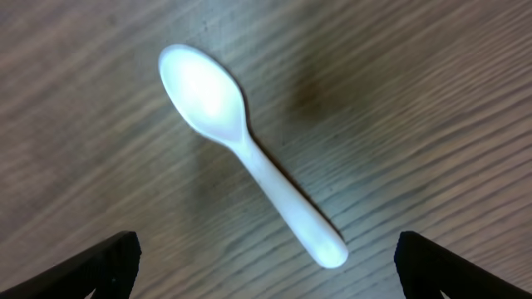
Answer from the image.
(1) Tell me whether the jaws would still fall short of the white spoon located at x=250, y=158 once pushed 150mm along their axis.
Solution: No
